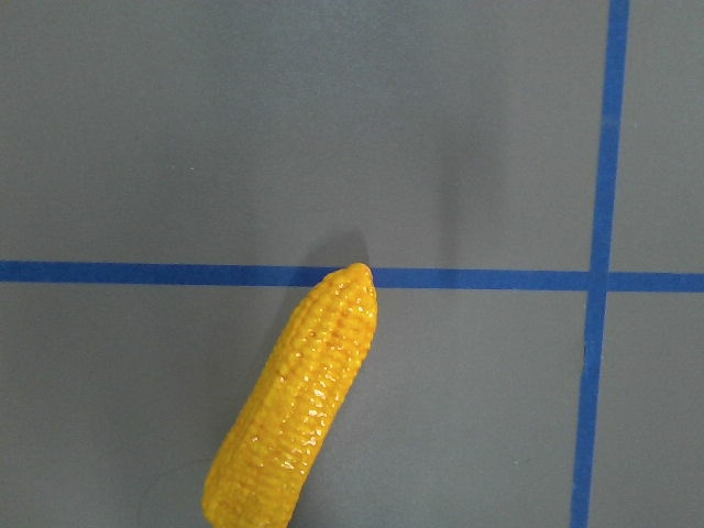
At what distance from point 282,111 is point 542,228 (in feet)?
0.45

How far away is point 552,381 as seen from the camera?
0.856 ft

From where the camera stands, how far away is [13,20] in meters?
0.22

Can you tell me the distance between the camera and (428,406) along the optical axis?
0.847ft

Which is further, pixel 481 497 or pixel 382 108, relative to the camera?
pixel 481 497

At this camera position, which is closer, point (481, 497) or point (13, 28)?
point (13, 28)

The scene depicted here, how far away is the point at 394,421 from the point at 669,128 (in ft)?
0.66

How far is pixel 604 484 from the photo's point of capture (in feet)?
0.89

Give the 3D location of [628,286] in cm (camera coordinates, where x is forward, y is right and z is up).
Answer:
(25.7, 14.0, -1.2)

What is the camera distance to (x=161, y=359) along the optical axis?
9.68 inches

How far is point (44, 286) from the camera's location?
0.24 metres

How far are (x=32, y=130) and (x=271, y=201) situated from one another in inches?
4.39

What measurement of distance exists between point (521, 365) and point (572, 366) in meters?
0.03

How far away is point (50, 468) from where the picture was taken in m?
0.25

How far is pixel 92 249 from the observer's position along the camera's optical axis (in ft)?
0.78

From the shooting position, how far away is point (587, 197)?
250 millimetres

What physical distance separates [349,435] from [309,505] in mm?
43

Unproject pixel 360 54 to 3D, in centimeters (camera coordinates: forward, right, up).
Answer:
(23.5, 0.4, 9.6)

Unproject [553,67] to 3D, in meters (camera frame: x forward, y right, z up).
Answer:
(0.241, 0.096, 0.093)

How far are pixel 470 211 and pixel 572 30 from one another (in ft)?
0.32

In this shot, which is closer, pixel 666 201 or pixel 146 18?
pixel 146 18
